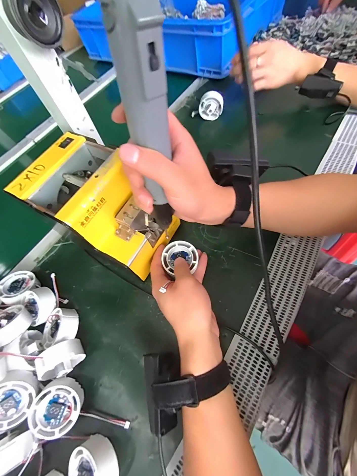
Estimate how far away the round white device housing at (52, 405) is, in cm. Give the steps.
Opposite edges: (55, 379), (55, 439)
Actual size ~ 7.4 cm
Size in the image = 439 - 379 = 60 px
Focal length ~ 200 px
Depth = focal length * actual size / size in the image = 200 * 7.4 / 60 = 24.7 cm
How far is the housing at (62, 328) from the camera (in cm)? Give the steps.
Opposite edges: (57, 307), (57, 343)
Actual size ~ 5.2 cm
Size in the image = 343 - 307 = 36 px
Depth = focal length * actual size / size in the image = 200 * 5.2 / 36 = 28.9 cm
